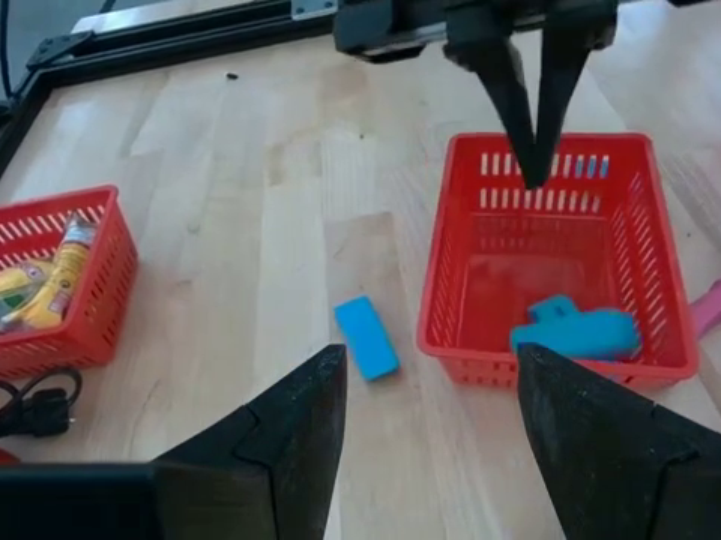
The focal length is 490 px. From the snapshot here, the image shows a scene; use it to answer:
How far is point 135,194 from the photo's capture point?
1.351 ft

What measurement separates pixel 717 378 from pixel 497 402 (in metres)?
0.110

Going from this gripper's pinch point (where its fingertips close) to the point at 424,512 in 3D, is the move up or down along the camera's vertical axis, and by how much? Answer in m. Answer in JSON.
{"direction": "down", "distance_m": 0.092}

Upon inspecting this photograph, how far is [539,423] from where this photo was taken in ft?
0.297

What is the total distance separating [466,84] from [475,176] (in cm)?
16.6

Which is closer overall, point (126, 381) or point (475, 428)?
point (475, 428)

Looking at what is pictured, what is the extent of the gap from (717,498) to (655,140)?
0.369m

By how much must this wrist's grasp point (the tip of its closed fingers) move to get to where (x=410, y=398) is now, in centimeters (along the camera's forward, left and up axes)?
(14.9, -1.1, -4.8)

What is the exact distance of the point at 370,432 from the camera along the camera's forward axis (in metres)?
0.250

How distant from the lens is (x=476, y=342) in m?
0.268

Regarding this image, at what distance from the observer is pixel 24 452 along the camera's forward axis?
0.279m

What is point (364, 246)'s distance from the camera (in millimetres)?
330

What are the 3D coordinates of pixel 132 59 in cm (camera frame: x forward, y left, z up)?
(54.4, 24.8, 23.1)

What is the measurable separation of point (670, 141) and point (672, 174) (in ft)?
0.120

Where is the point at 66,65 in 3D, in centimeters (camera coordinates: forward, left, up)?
(55.0, 32.3, 22.6)

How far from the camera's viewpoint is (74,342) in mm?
272

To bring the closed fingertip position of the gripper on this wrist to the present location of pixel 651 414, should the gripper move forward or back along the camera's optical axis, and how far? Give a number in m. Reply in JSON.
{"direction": "back", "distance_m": 0.040}

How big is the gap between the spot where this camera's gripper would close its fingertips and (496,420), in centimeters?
15.3

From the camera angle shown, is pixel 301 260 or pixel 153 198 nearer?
pixel 301 260

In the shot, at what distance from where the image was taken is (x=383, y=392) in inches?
10.33

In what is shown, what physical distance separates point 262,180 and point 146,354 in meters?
0.161

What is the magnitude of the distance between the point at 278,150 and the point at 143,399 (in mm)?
226

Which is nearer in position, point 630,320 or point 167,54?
point 630,320

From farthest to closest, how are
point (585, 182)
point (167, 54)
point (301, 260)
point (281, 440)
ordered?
point (167, 54), point (301, 260), point (585, 182), point (281, 440)

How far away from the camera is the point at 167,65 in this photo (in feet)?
1.795

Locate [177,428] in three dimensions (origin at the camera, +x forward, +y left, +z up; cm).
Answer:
(27.2, 10.1, -8.8)

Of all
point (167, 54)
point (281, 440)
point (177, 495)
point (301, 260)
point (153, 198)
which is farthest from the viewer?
point (167, 54)
